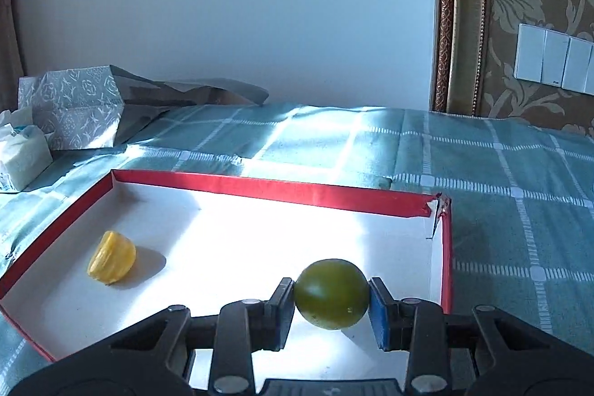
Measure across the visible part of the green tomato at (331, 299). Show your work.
Physical size ≈ 2.9 cm
Edges: (331, 259), (331, 329)
Apparent size = 329 − 259 = 70 px
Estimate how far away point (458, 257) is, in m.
0.232
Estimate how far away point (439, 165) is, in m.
0.334
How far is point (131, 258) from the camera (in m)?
0.215
